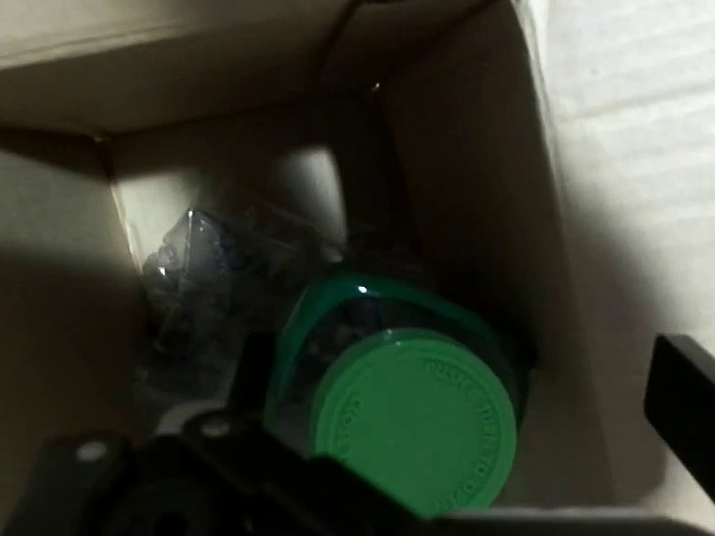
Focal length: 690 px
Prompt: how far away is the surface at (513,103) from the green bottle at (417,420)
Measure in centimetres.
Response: Approx. 9.1 cm

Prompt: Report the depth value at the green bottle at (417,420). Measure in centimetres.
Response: Approx. 18.9 cm

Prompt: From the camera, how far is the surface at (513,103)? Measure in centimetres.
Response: Approx. 19.2 cm

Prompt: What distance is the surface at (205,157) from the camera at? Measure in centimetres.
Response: Approx. 39.0 cm

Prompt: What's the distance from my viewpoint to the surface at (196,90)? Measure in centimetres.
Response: Approx. 26.8 cm

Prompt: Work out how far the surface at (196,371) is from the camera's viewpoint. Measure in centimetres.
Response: Approx. 34.5 cm

